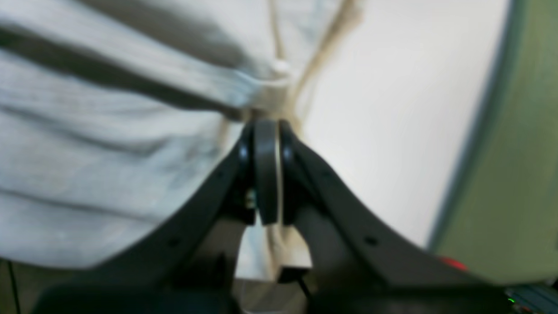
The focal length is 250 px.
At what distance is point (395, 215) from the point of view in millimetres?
195

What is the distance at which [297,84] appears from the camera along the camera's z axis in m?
0.143

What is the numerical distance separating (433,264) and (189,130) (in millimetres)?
117

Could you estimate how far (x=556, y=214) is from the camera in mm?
265

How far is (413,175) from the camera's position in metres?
0.194

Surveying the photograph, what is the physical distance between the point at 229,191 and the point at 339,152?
4.26 inches

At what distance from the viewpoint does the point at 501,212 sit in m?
0.233

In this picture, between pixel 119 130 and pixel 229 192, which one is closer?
pixel 229 192

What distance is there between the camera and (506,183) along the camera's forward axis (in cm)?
22.8

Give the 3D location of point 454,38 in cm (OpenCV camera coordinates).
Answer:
(12.9, -8.7, 18.2)

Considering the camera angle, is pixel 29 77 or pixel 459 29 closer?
pixel 29 77

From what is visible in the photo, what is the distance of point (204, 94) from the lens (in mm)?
131

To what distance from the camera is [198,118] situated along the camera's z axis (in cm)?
13.1

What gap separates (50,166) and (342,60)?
17.0 cm

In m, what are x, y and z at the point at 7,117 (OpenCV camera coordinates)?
(-0.123, -0.018, 0.108)

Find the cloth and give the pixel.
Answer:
(261, 102)

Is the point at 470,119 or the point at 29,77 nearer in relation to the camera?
the point at 29,77

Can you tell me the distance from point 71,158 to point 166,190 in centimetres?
4.6
